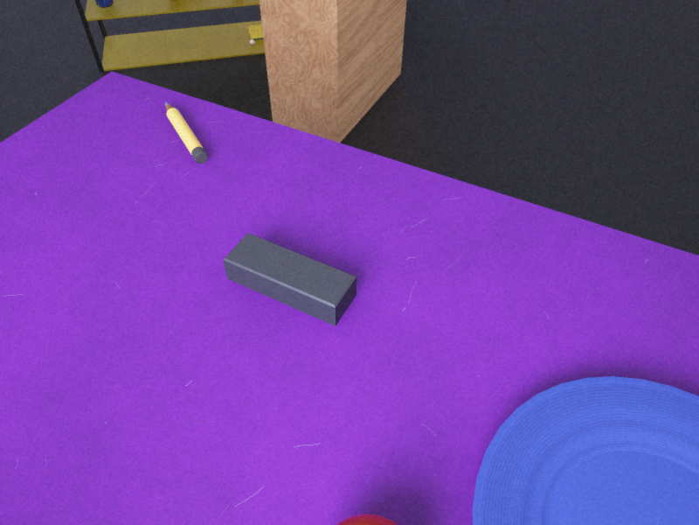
<question>what is distance of the marker at pixel [186, 135] to the camera
Answer in cm. Tell me briefly.</question>
<answer>Approximately 59.1 cm.</answer>
<question>what is distance of the block at pixel [291, 278] to the camera
Answer in cm. Tell me briefly.</question>
<answer>Approximately 44.2 cm.</answer>
<question>what is distance of the spot at pixel [134, 147] to the camera
Answer in cm. Tell me briefly.</question>
<answer>Approximately 59.9 cm.</answer>
<question>what is distance of the spot at pixel [399, 376] to the camera
Answer in cm. Tell me briefly.</question>
<answer>Approximately 41.4 cm.</answer>
<question>what is distance of the spot at pixel [582, 474] to the camera
Answer in cm. Tell me briefly.</question>
<answer>Approximately 36.2 cm.</answer>
<question>what is distance of the spot at pixel [688, 482] to the camera
Answer in cm. Tell me briefly.</question>
<answer>Approximately 35.9 cm.</answer>
<question>Depth check: which is nearer the camera, the spot at pixel [476, 487] or the spot at pixel [281, 80]? Tell me briefly.</question>
<answer>That would be the spot at pixel [476, 487].</answer>
